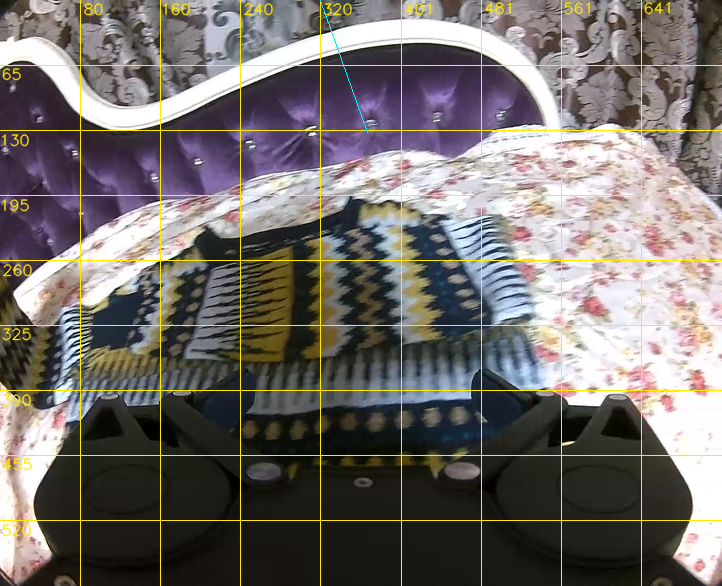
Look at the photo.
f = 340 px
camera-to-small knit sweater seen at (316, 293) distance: 25.9cm
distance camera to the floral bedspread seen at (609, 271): 24.8cm
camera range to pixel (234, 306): 26.5cm
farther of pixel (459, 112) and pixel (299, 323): Pixel (459, 112)
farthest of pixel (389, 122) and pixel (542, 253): Pixel (389, 122)
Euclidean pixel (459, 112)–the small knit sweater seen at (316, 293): 35.0cm
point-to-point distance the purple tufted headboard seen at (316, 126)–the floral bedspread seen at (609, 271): 40.3cm
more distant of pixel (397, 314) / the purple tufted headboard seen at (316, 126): The purple tufted headboard seen at (316, 126)
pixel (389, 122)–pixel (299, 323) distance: 33.1cm
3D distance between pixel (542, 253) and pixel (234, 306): 27.2cm
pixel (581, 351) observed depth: 20.4cm
